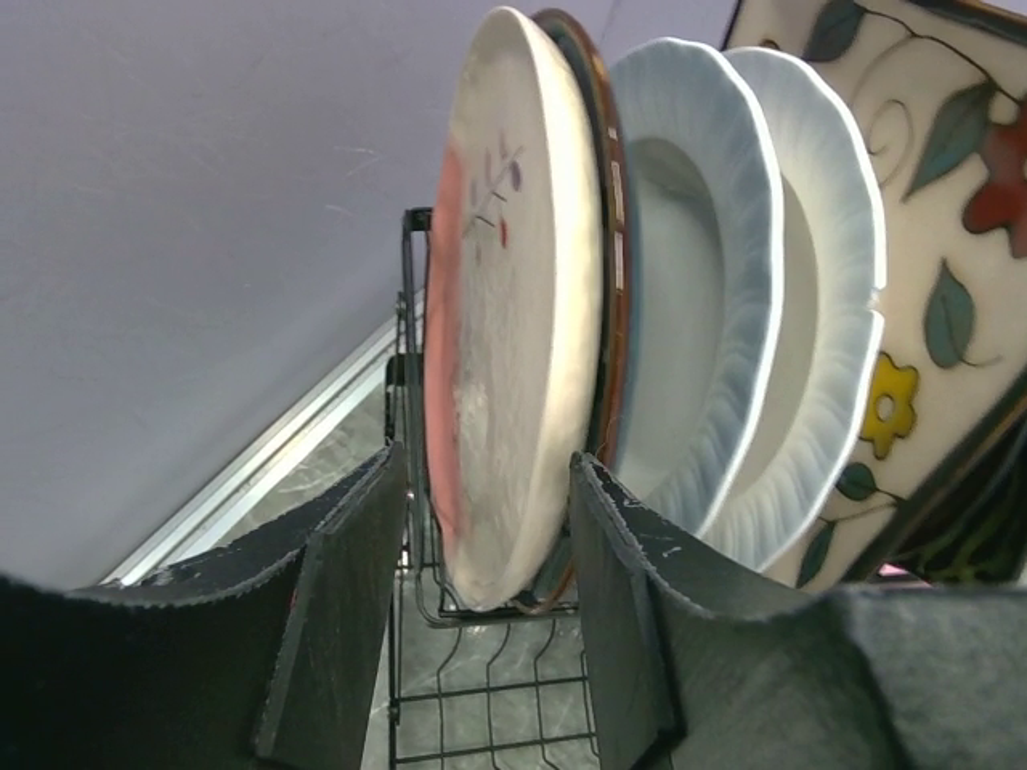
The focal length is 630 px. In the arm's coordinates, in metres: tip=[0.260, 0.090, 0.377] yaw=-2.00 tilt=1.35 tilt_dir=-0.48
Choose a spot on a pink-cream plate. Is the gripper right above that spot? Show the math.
Pink-cream plate: pixel (514, 291)
Spot straight below the gripper: (438, 558)
Error right in the picture ≈ 0.008 m
Error up in the picture ≈ 0.057 m
Picture right, in the arm's axes = (cos(yaw), sin(yaw)) = (cos(-2.00), sin(-2.00)) = (-0.416, -0.909)
Picture up, in the arm's axes = (-sin(yaw), cos(yaw)) = (0.909, -0.416)
Move = error right × picture right + error up × picture up = 0.008 × (-0.416, -0.909) + 0.057 × (0.909, -0.416) = (0.048, -0.031) m
New position = tip + move = (0.260, 0.090) + (0.048, -0.031) = (0.308, 0.059) m
Length of the move = √(0.048² + (-0.031)²) = 0.057 m
Lined up (within 0.02 m)? 0.057 ≥ 0.02, so no
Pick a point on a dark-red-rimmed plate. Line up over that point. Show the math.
Dark-red-rimmed plate: pixel (608, 241)
Spot straight below the gripper: (438, 558)
Error right in the picture ≈ 0.023 m
Error up in the picture ≈ 0.047 m
Picture right, in the arm's axes = (cos(yaw), sin(yaw)) = (cos(-2.00), sin(-2.00)) = (-0.416, -0.909)
Picture up, in the arm's axes = (-sin(yaw), cos(yaw)) = (0.909, -0.416)
Move = error right × picture right + error up × picture up = 0.023 × (-0.416, -0.909) + 0.047 × (0.909, -0.416) = (0.033, -0.040) m
New position = tip + move = (0.260, 0.090) + (0.033, -0.040) = (0.293, 0.050) m
Length of the move = √(0.033² + (-0.040)²) = 0.052 m
Lined up to begin with (within 0.02 m)? 0.052 ≥ 0.02, so no
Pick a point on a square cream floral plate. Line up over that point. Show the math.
Square cream floral plate: pixel (947, 194)
Spot straight below the gripper: (438, 558)
Error right in the picture ≈ 0.130 m
Error up in the picture ≈ 0.084 m
Picture right, in the arm's axes = (cos(yaw), sin(yaw)) = (cos(-2.00), sin(-2.00)) = (-0.416, -0.909)
Picture up, in the arm's axes = (-sin(yaw), cos(yaw)) = (0.909, -0.416)
Move = error right × picture right + error up × picture up = 0.130 × (-0.416, -0.909) + 0.084 × (0.909, -0.416) = (0.022, -0.153) m
New position = tip + move = (0.260, 0.090) + (0.022, -0.153) = (0.282, -0.063) m
Length of the move = √(0.022² + (-0.153)²) = 0.155 m
Lined up to begin with (within 0.02 m)? 0.155 ≥ 0.02, so no
